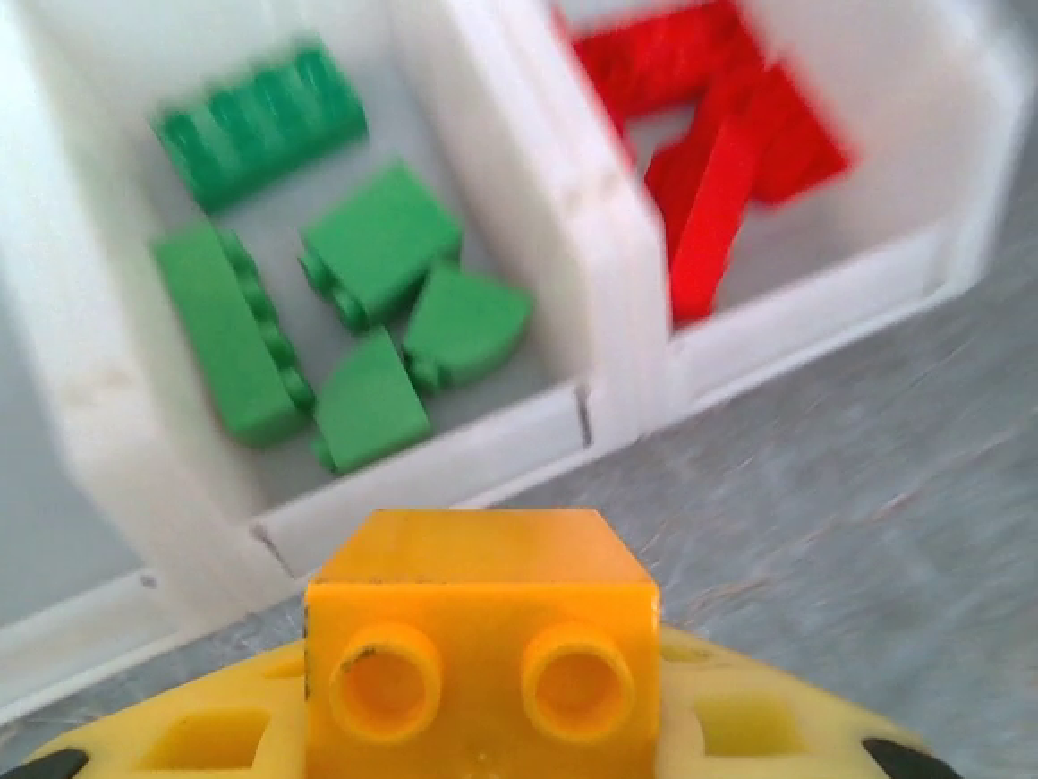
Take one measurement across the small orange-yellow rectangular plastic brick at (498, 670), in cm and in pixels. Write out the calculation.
Real span ≈ 3.0 cm
Edges: (308, 670), (657, 670)
Span in pixels = 657 - 308 = 349 px
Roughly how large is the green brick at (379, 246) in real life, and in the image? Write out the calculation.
Real span ≈ 4.5 cm
Edges: (322, 295), (436, 199)
Span in pixels = √((436 - 322)² + (295 - 199)²) = 149 px
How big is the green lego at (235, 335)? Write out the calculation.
Real span ≈ 6.8 cm
Edges: (189, 227), (281, 439)
Span in pixels = √((281 - 189)² + (439 - 227)²) = 231 px
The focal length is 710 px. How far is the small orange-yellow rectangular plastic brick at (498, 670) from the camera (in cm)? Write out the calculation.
Distance from the camera = focal length · real span / span in pixels = 710 · 3.0 / 349 = 6.1 cm
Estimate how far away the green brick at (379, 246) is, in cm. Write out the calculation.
Distance from the camera = focal length · real span / span in pixels = 710 · 4.5 / 149 = 21.4 cm
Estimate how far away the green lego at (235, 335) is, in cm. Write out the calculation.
Distance from the camera = focal length · real span / span in pixels = 710 · 6.8 / 231 = 20.9 cm
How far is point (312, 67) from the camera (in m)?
0.23
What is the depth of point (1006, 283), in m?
0.25
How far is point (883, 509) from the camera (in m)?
0.23
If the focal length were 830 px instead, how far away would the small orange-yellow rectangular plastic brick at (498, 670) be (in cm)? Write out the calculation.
Distance from the camera = focal length · real span / span in pixels = 830 · 3.0 / 349 = 7.1 cm
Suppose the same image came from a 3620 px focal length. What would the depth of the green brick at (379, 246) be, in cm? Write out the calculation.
Distance from the camera = focal length · real span / span in pixels = 3620 · 4.5 / 149 = 109.3 cm
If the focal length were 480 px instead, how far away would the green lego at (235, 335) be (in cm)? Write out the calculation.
Distance from the camera = focal length · real span / span in pixels = 480 · 6.8 / 231 = 14.1 cm
